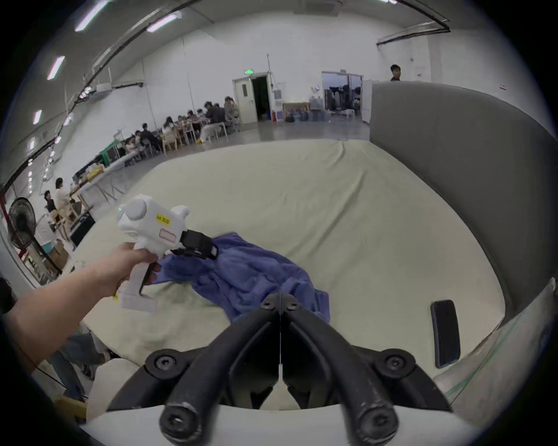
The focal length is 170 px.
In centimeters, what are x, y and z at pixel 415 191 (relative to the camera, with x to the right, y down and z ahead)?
(57.8, -13.3, 53.5)

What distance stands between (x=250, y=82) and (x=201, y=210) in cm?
708.0

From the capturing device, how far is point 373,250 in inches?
14.29

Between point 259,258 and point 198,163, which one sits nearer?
point 259,258

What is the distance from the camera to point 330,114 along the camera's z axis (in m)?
5.017

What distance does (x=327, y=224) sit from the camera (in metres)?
0.450

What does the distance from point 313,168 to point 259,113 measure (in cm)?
685.6

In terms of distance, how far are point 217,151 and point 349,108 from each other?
7089 millimetres

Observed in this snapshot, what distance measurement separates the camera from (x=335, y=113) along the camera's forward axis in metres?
5.799

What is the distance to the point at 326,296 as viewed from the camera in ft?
0.916

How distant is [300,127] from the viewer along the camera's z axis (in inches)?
179.55

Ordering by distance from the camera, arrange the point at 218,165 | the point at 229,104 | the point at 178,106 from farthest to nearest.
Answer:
the point at 178,106 > the point at 229,104 > the point at 218,165

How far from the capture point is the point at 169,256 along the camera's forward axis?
0.335 metres

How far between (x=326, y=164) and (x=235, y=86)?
6.953 meters

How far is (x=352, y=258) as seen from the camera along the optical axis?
0.356 metres

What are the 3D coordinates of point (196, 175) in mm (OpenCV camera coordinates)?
(-482, -275, 859)

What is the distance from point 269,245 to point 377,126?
3.915 feet

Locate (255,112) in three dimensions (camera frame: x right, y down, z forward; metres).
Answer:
(-0.981, -4.582, 5.811)

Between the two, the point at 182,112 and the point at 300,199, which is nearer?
the point at 300,199

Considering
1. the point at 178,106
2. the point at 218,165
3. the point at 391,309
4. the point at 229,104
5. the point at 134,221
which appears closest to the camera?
the point at 134,221

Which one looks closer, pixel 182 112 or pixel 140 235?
pixel 140 235

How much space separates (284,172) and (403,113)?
0.791m

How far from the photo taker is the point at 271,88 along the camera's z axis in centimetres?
498.6
